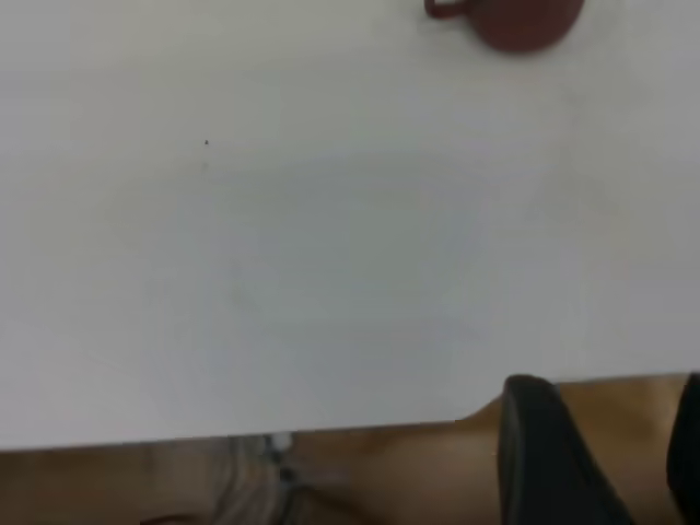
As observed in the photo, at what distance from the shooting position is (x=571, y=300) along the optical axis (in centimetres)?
49.2

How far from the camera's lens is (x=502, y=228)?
510mm

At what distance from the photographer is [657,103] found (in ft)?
1.738

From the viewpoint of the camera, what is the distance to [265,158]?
53.9 cm

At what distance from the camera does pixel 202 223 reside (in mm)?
527

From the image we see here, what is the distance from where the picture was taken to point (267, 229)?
1.714ft

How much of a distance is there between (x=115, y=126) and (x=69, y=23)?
0.112 m

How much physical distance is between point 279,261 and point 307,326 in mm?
56

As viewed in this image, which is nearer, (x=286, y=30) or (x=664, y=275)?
(x=664, y=275)

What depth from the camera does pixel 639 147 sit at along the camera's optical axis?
0.521 metres

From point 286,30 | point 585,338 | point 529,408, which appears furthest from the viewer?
point 286,30

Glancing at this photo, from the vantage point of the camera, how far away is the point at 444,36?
558 mm

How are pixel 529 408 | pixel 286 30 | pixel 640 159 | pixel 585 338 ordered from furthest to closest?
1. pixel 286 30
2. pixel 640 159
3. pixel 585 338
4. pixel 529 408

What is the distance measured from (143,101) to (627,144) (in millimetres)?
389

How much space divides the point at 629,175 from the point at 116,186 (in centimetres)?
40.1

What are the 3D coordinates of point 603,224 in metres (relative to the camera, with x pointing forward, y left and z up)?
(0.506, -0.184, 0.034)

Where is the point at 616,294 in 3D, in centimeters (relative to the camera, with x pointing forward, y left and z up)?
(49.1, -18.8, -1.8)

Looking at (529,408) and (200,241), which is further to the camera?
(200,241)

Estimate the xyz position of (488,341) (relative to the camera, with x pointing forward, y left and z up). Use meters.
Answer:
(0.489, -0.095, -0.052)

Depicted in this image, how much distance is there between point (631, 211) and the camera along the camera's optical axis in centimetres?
50.7

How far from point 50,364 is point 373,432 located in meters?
0.262

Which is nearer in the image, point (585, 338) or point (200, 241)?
point (585, 338)

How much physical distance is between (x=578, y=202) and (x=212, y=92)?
0.306m
